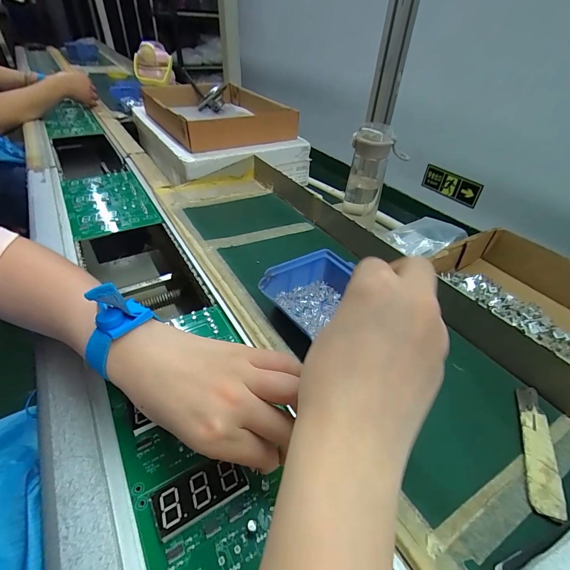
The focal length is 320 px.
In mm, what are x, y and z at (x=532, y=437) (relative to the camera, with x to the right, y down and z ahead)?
(195, 120, 255)

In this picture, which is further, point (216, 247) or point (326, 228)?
point (326, 228)

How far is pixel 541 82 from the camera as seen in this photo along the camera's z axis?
1167 mm

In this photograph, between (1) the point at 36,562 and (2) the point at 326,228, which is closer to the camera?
(1) the point at 36,562

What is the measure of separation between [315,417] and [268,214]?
43.4 cm

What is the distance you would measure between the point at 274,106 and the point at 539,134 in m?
1.26

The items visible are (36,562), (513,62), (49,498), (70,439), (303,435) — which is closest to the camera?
(303,435)

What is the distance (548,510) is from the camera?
0.707ft

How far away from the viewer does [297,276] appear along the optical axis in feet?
1.17

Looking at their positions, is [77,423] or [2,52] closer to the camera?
[77,423]

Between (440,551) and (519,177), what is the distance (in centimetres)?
184.4

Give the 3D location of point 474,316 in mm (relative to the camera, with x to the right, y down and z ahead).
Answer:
(187, 31, 320)

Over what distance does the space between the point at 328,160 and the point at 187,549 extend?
9.070 feet

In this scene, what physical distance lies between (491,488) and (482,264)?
0.47 metres

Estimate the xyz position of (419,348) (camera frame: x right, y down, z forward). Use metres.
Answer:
(0.063, 0.030, 0.151)

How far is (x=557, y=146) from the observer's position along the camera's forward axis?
1.40 m

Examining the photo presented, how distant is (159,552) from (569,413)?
1.088 ft

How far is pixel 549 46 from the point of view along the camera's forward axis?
1.02 metres

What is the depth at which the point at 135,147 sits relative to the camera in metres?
0.76

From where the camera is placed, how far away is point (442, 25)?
874 mm

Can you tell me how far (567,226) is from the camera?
5.490 feet

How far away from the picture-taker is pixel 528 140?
1.39 metres

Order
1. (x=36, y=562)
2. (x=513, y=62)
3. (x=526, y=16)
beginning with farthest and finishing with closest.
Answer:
(x=513, y=62) → (x=526, y=16) → (x=36, y=562)
